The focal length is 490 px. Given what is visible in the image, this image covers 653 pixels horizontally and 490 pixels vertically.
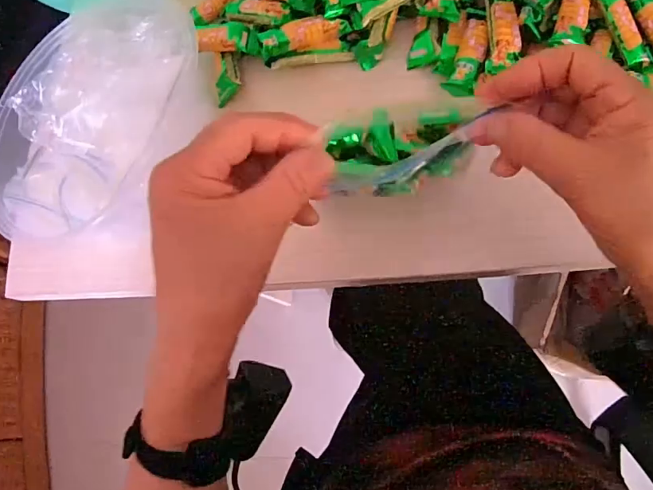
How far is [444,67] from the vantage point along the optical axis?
0.37 meters

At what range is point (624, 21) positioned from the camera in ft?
0.95

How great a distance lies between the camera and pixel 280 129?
225mm

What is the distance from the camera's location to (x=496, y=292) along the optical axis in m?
0.98

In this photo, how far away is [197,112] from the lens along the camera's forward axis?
400 millimetres

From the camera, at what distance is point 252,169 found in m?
0.24

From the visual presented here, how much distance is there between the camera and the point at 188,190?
0.21m

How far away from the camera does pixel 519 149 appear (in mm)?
203

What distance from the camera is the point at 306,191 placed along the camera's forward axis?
0.23 m

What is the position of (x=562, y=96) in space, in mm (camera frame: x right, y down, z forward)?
(116, -74, 214)
